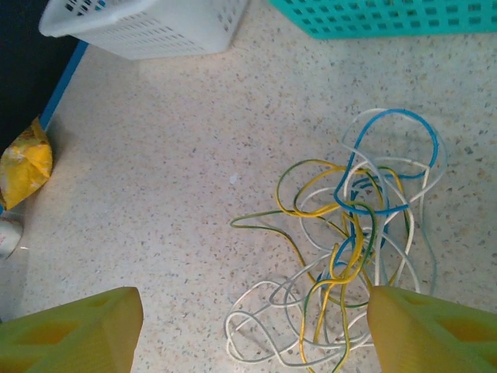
### From the tips of the fingers, how far forward along the approach axis is the white basket at pixel <133, 29>?
Options: 175 mm | 115 mm | 266 mm | 404 mm
266 mm

### Is the white basket at pixel <133, 29> left or right of the robot hand?
Options: right | left
left

### How far in front of the end effector tip, along its axis, is the teal basket at pixel <323, 19>?
Options: 181 mm | 342 mm | 95 mm
181 mm

### how to center the jaws on the teal basket at pixel <323, 19>? left or right, up or down, how much
Options: 51 mm to the left; 86 mm up | 51 mm to the left; 86 mm down | 51 mm to the right; 86 mm down | 51 mm to the right; 86 mm up
51 mm to the right; 86 mm up

### In the picture from the camera on the wrist, what's the up/down difference between the white basket at pixel <133, 29> and the gripper's direction line?
Options: 83 mm down | 83 mm up
83 mm up

